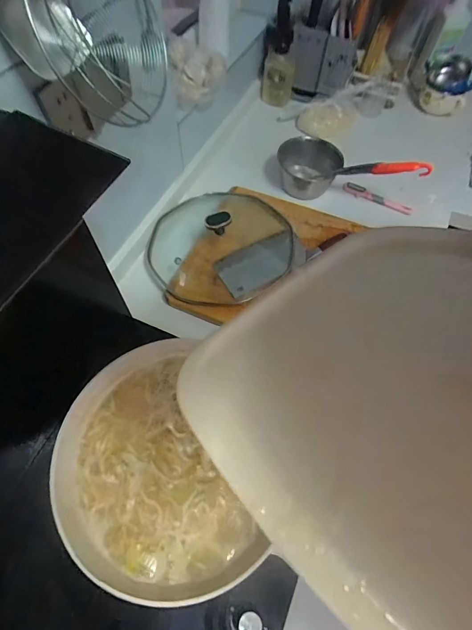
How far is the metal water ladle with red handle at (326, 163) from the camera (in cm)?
77.2
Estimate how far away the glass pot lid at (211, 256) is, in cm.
72.1
